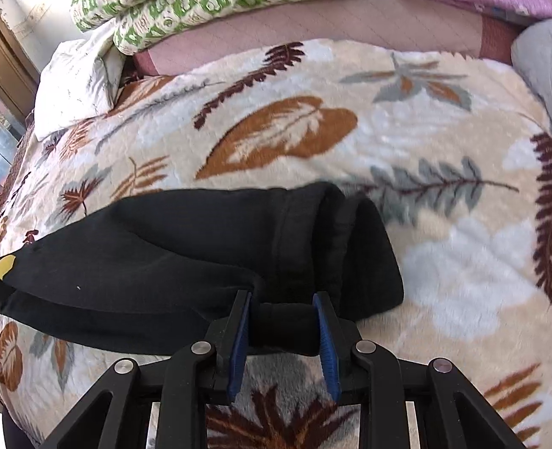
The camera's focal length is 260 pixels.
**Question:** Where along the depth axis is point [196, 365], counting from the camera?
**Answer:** About 0.067 m from the camera.

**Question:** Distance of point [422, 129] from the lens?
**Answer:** Estimated at 0.207 m.

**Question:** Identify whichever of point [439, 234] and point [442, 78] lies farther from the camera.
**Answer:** Point [442, 78] is farther.

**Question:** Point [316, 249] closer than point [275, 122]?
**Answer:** yes

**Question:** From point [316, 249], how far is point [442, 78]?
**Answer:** That's roughly 0.294 m.

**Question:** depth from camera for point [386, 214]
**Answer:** The depth is 0.172 m.

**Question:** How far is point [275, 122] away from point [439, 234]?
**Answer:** Roughly 0.193 m.

